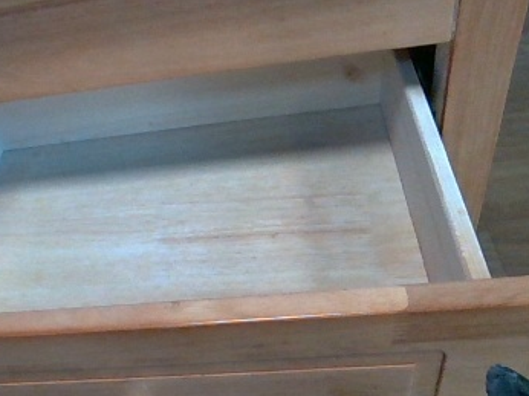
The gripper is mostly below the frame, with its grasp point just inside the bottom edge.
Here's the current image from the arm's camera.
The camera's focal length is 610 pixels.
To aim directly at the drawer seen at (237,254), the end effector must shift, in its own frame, down.
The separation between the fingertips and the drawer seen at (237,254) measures 32.1 cm.
